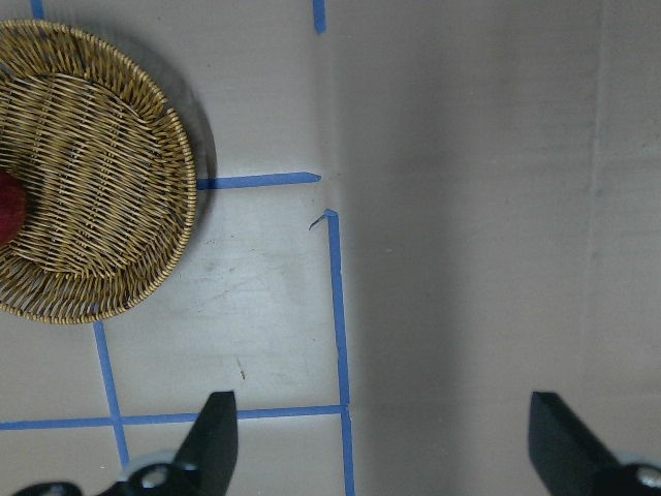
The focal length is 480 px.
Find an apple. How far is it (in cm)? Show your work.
Position in the image: (12, 193)
Endpoints: (13, 178), (13, 239)
Size in pixels = 239 - 178 = 61 px
Real size ≈ 5.3 cm
Depth = focal length · real size / size in pixels = 480 · 5.3 / 61 = 41.7 cm
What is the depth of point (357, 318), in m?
0.472
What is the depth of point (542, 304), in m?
0.468
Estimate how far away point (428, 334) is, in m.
0.476
